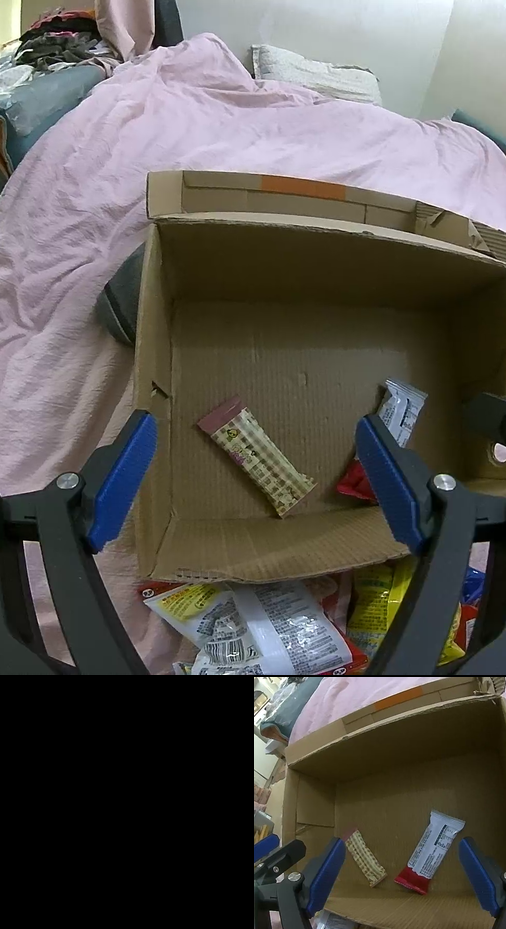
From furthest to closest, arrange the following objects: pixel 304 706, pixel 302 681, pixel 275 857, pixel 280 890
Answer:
pixel 302 681
pixel 304 706
pixel 275 857
pixel 280 890

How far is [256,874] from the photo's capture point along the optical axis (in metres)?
0.105

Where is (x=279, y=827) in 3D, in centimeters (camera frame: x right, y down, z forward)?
(-93.6, 23.8, 149.9)

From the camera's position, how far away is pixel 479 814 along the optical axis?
18.7cm

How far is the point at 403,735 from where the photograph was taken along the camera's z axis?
173 millimetres

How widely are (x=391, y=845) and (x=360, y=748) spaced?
133 millimetres

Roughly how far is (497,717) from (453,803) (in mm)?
115

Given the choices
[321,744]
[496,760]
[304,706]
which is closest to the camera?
[496,760]

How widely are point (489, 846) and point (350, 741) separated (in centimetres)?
19.3

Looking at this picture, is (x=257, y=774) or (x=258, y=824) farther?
(x=257, y=774)

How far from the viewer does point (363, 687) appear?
21.52 inches

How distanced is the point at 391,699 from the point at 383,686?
0.930ft

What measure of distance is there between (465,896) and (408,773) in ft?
0.580

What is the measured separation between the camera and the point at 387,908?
0.169 meters

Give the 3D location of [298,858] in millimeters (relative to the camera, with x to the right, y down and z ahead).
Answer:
(-75, 51, 150)

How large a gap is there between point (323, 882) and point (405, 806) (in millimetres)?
175

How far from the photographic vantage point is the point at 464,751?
197 mm

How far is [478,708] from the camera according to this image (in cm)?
11.9

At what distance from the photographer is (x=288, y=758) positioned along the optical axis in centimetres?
25.1

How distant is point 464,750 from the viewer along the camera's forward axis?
7.68 inches

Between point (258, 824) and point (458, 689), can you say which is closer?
point (458, 689)

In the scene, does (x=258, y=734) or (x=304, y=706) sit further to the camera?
(x=258, y=734)

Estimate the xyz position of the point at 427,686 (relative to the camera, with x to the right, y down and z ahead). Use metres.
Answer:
(0.078, -0.205, 0.264)
